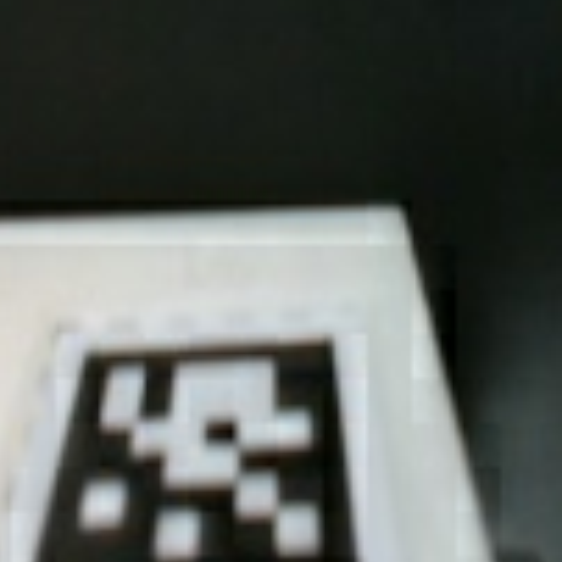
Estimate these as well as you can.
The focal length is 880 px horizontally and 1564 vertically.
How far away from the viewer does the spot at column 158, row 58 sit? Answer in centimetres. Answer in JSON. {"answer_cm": 8.7}
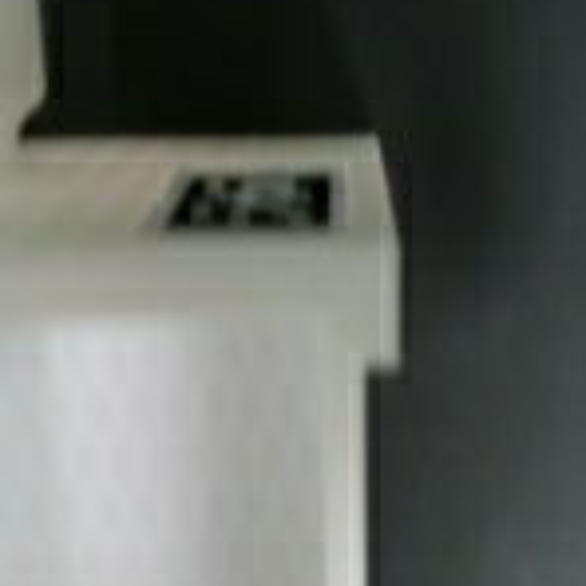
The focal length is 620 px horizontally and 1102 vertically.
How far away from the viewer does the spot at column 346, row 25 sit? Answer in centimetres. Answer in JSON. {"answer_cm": 10.3}
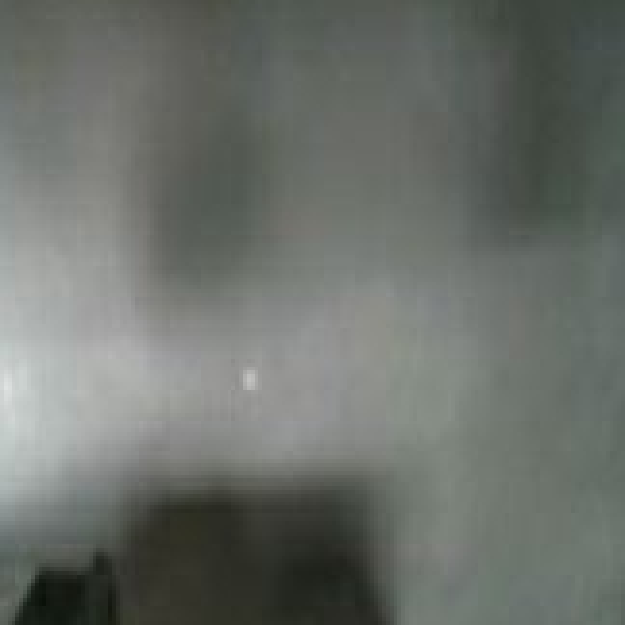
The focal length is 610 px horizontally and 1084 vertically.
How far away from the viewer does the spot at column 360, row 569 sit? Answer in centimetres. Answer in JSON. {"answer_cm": 11.8}
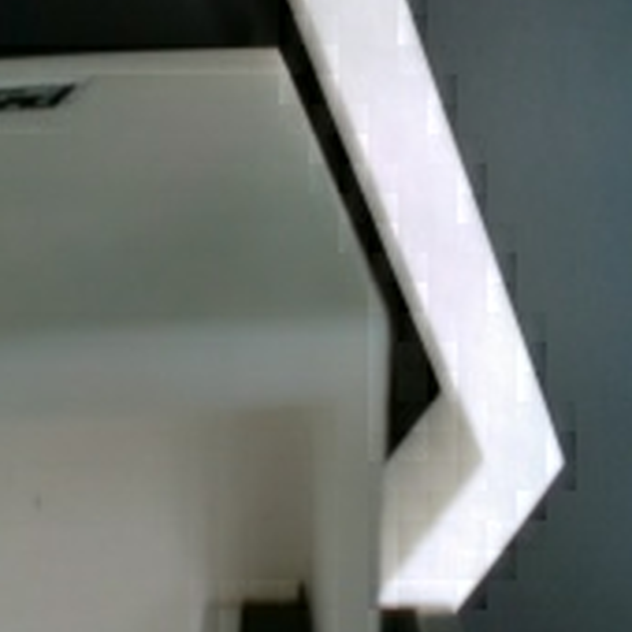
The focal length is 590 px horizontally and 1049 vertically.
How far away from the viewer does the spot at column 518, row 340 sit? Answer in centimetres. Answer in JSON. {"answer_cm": 17.1}
